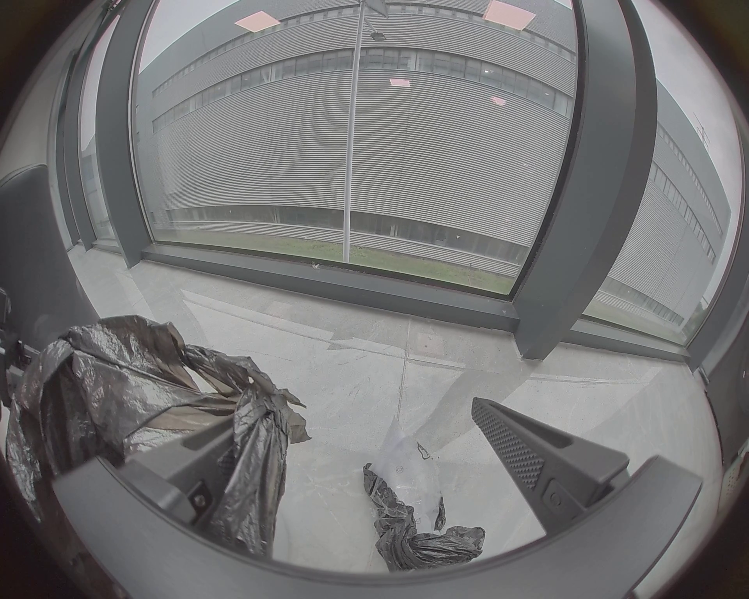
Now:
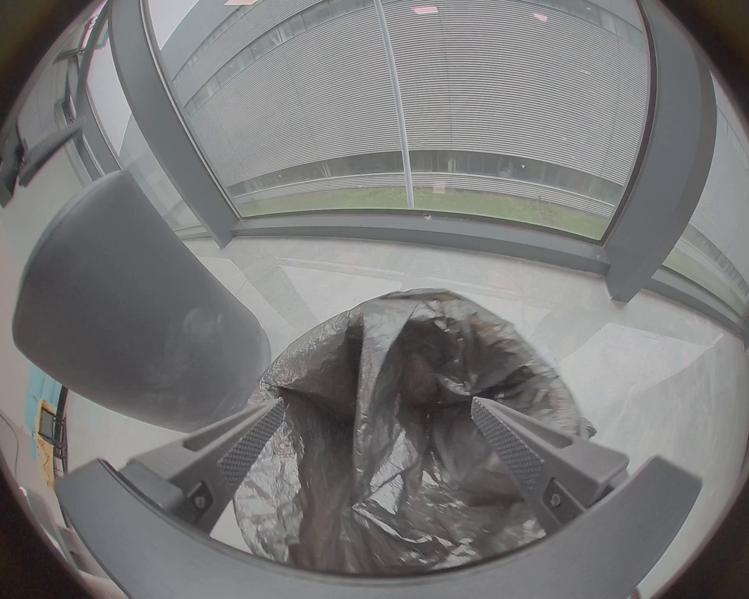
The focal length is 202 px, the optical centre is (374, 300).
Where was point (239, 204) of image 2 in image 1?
[155, 226]
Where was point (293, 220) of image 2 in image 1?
[193, 253]
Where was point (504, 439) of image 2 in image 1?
on the gripper
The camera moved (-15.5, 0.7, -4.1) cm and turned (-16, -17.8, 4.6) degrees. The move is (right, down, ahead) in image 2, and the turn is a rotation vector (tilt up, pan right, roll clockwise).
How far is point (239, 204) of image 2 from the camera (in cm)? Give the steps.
In image 1: (155, 226)
Lens distortion: too large to triangulate
Estimated depth ≈ 77.4 cm
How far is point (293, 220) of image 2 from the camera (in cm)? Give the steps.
In image 1: (193, 253)
Lens distortion: too large to triangulate
Estimated depth ≈ 69.5 cm
